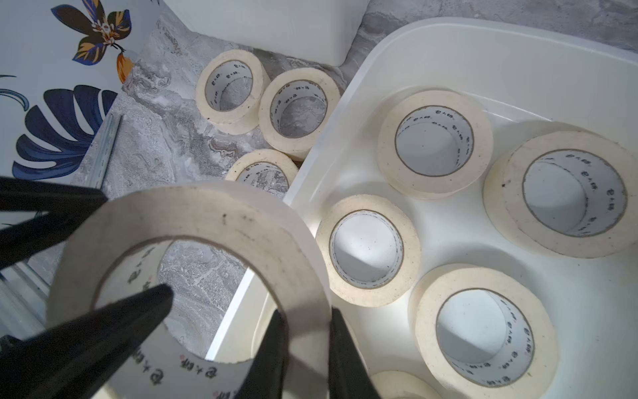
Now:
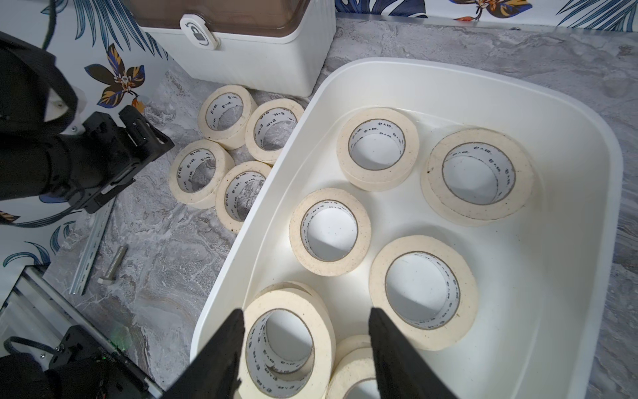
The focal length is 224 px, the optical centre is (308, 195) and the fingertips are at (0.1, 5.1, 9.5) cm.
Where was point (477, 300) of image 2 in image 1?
[556, 359]
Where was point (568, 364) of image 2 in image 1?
out of view
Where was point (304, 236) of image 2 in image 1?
[332, 250]
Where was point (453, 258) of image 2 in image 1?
[528, 303]
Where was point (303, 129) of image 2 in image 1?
[342, 116]
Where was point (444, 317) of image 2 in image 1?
[507, 370]
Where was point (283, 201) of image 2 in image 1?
[308, 207]
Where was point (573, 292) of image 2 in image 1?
out of view
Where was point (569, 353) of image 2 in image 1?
out of view
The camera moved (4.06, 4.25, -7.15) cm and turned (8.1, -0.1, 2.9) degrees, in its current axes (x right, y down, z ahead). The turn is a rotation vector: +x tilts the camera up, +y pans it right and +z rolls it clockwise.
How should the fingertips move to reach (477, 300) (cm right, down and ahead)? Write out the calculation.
Match in image 1: (556, 359)
Lens distortion: small
Corrected for the turn = (556, 359) rotated by (-8.1, 0.1, -2.9) degrees = (597, 399)
Parallax in x = 597 - 477 = 120 px
Pixels from centre = 597 - 308 = 289 px
Depth = (focal length × move right - pixels from centre × move ahead) / parallax = (224 × 4.06 - 289 × (-7.15)) / 120 = (909.44 - (-2066.35)) / 120 = 2975.79 / 120 = 24.8 cm
Right of the camera ≈ 18.8 cm
Down from the camera ≈ 11.0 cm
Offset = (right, down, depth) - fingertips = (18.8, 11.0, 24.8) - (0.1, 5.1, 9.5) = (18.7, 5.9, 15.3) cm
Would the fingertips close on that exact spot? no
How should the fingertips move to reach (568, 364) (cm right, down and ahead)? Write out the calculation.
Match in image 1: out of view, so can't triangulate
Depth ≈ 18.5 cm
Right of the camera ≈ 21.5 cm
Down from the camera ≈ 13.1 cm
Offset = (right, down, depth) - fingertips = (21.5, 13.1, 18.5) - (0.1, 5.1, 9.5) = (21.4, 8.0, 9.0) cm
Would the fingertips close on that exact spot? no
